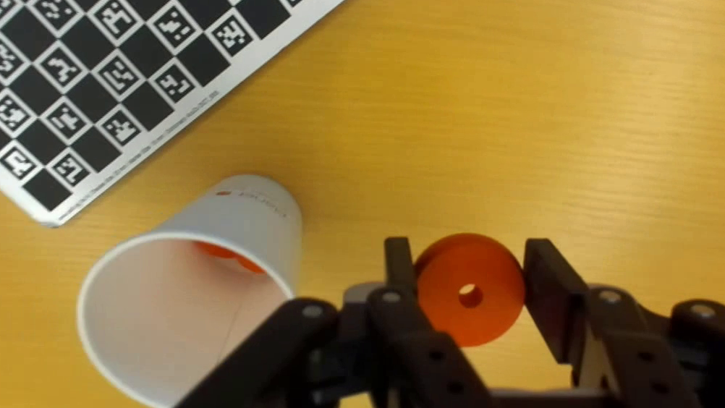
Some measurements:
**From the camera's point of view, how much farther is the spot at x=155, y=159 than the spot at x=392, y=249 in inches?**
5.7 inches

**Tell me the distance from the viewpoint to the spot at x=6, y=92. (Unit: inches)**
10.9 inches

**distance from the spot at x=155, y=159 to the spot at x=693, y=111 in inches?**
11.6 inches

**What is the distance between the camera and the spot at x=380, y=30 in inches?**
10.6 inches

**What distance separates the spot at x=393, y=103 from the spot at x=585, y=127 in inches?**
4.1 inches

